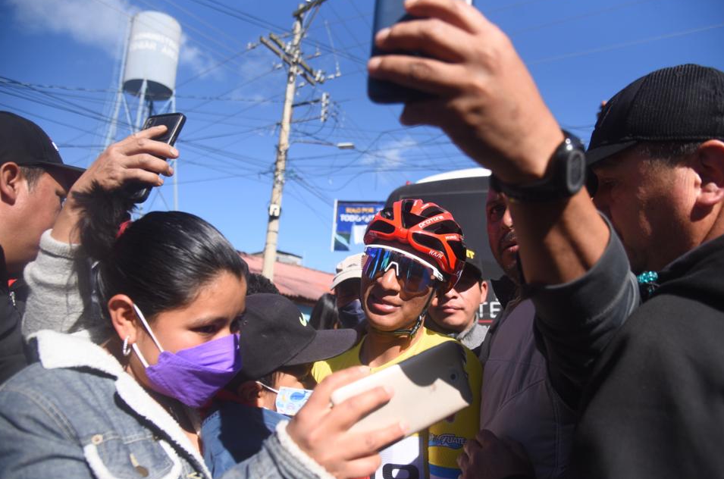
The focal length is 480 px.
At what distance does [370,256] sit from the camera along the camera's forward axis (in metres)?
2.81

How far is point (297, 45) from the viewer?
71.1ft

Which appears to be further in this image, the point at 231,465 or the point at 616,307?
the point at 231,465

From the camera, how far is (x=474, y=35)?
82cm

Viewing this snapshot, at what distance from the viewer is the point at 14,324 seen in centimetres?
213

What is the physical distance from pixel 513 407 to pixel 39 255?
2147 millimetres

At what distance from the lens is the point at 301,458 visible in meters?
1.41

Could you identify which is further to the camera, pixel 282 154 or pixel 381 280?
pixel 282 154

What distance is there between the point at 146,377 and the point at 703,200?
205 centimetres

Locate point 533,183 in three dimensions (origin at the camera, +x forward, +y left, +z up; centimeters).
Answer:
(92, -33, 11)

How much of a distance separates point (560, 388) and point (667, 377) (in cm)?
36

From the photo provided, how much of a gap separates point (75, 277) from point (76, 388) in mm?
753

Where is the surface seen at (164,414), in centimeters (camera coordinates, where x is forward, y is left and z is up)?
(180, 74, -65)

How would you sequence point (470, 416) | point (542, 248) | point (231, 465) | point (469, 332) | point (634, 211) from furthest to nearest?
point (469, 332)
point (470, 416)
point (231, 465)
point (634, 211)
point (542, 248)

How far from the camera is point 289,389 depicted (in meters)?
2.35

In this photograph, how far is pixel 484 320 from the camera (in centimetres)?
636

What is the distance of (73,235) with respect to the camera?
7.08 feet

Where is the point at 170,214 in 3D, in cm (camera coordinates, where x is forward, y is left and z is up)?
(210, 84, 11)

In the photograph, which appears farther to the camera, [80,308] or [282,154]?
[282,154]

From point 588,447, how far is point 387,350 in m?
1.76

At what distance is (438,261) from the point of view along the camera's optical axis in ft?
8.85

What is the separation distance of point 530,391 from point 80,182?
81.7 inches

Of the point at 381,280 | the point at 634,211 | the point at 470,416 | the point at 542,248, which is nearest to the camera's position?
the point at 542,248
